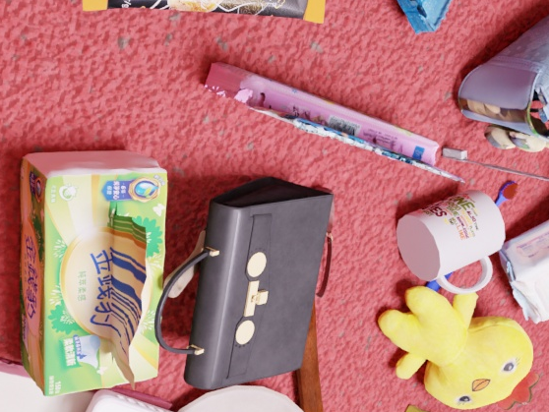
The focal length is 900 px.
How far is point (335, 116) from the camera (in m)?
0.789
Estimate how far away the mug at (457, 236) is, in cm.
97.2
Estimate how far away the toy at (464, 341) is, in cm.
102.8
